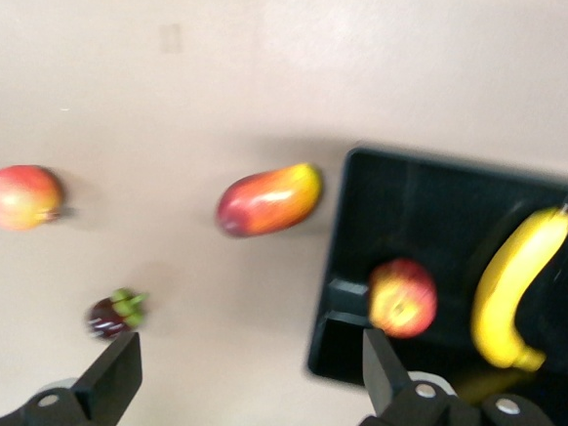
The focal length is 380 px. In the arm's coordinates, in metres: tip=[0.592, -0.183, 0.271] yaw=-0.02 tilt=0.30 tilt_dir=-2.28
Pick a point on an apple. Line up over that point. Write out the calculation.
Apple: pixel (402, 288)
Going straight down, the gripper lands at: (311, 186)
Offset right in the picture: about 0.095 m
Offset up in the picture: about -0.097 m
Picture right, in the arm's axes = (cos(yaw), sin(yaw)) = (cos(-0.02), sin(-0.02)) = (1.000, -0.020)
Picture up, in the arm's axes = (-sin(yaw), cos(yaw)) = (0.020, 1.000)
Move = offset right * picture right + offset up * picture up = 0.095 * (1.000, -0.020) + (-0.097) * (0.020, 1.000) = (0.093, -0.099) m
Target = tip + move = (0.592, -0.183) + (0.093, -0.099) = (0.685, -0.282) m
Length of the move = sqrt(0.093^2 + (-0.099)^2) = 0.136 m
Already lined up (within 0.02 m)? 0.136 >= 0.02, so no
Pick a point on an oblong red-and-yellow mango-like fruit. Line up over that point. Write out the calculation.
Oblong red-and-yellow mango-like fruit: pixel (269, 201)
Going straight down, the gripper lands at: (311, 186)
Offset right in the picture: about -0.040 m
Offset up in the picture: about -0.014 m
Picture right, in the arm's axes = (cos(yaw), sin(yaw)) = (cos(-0.02), sin(-0.02)) = (1.000, -0.020)
Picture up, in the arm's axes = (-sin(yaw), cos(yaw)) = (0.020, 1.000)
Move = offset right * picture right + offset up * picture up = -0.040 * (1.000, -0.020) + (-0.014) * (0.020, 1.000) = (-0.040, -0.013) m
Target = tip + move = (0.592, -0.183) + (-0.040, -0.013) = (0.552, -0.196) m
Length of the move = sqrt((-0.040)^2 + (-0.013)^2) = 0.042 m
Already lined up (within 0.02 m)? 0.042 >= 0.02, so no
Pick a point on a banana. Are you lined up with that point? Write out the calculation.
Banana: pixel (539, 237)
Going straight down, the gripper lands at: (311, 186)
Offset right in the picture: about 0.221 m
Offset up in the picture: about -0.046 m
Picture right, in the arm's axes = (cos(yaw), sin(yaw)) = (cos(-0.02), sin(-0.02)) = (1.000, -0.020)
Picture up, in the arm's axes = (-sin(yaw), cos(yaw)) = (0.020, 1.000)
Move = offset right * picture right + offset up * picture up = 0.221 * (1.000, -0.020) + (-0.046) * (0.020, 1.000) = (0.220, -0.050) m
Target = tip + move = (0.592, -0.183) + (0.220, -0.050) = (0.812, -0.233) m
Length of the move = sqrt(0.220^2 + (-0.050)^2) = 0.226 m
Lined up (within 0.02 m)? 0.226 >= 0.02, so no
